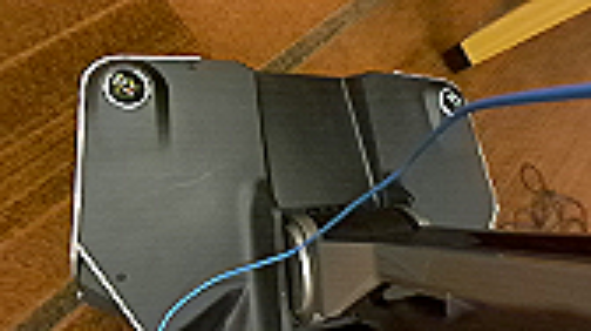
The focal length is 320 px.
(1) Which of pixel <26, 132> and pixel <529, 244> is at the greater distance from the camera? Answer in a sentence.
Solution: As for pixel <26, 132> and pixel <529, 244>, the farther away is pixel <26, 132>.
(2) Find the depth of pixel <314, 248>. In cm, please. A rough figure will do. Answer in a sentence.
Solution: In this image, the depth of pixel <314, 248> is roughly 35 cm.
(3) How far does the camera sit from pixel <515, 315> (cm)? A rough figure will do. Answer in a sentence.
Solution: The camera is separated from pixel <515, 315> by 17 cm.
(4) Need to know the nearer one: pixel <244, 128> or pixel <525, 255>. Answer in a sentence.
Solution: Of pixel <244, 128> and pixel <525, 255>, the camera is closer to pixel <525, 255>.
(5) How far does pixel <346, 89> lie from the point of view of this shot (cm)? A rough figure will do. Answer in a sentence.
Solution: The distance between the lens and pixel <346, 89> is 57 cm.
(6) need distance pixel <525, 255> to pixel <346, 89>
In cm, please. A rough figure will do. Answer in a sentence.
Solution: Taking depth into account, pixel <525, 255> and pixel <346, 89> are 44 cm apart.
